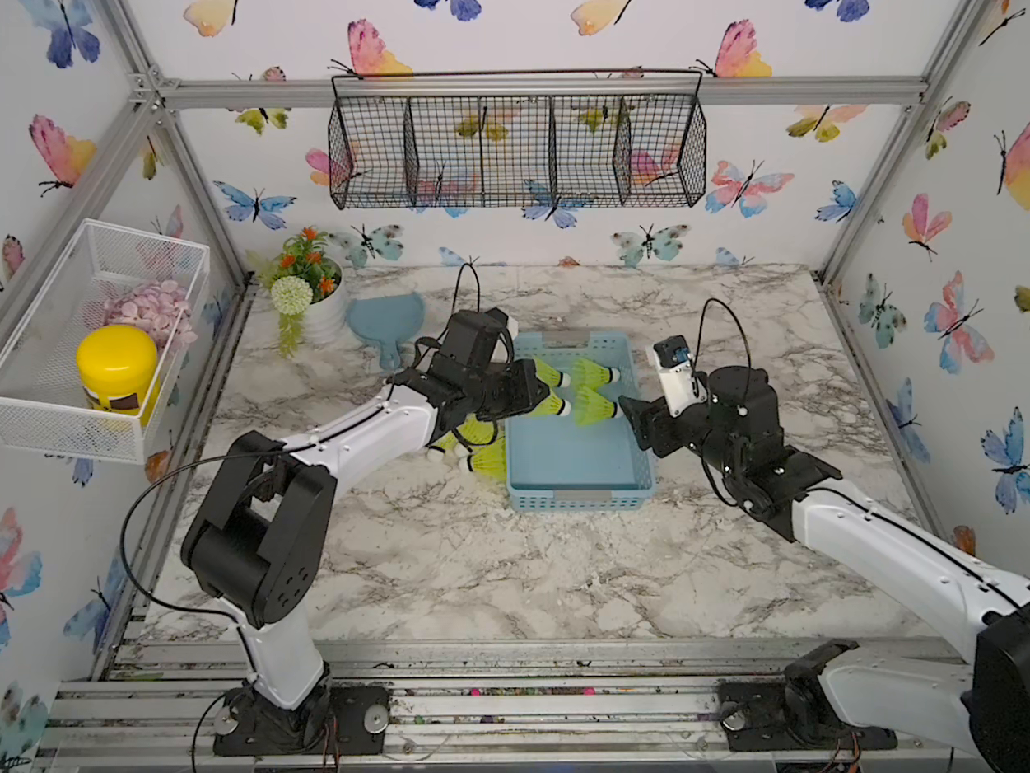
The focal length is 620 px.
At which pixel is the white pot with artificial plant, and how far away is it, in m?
(304, 283), 1.014 m
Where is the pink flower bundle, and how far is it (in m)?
(164, 308), 0.705 m
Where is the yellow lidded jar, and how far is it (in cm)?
(116, 365), 64.1 cm
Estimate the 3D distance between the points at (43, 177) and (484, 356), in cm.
60.4
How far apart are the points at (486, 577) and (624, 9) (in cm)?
82.7
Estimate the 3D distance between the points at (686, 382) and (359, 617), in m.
0.531
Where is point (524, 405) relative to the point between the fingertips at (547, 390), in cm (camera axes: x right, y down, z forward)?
-3.6, 1.1, -10.3
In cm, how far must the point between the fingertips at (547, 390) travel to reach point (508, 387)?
11.5
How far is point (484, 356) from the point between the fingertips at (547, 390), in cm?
18.9
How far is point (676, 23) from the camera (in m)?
0.901
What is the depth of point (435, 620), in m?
0.834
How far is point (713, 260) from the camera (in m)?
1.256
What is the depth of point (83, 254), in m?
0.775
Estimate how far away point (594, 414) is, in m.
0.991
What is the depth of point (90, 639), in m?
0.843
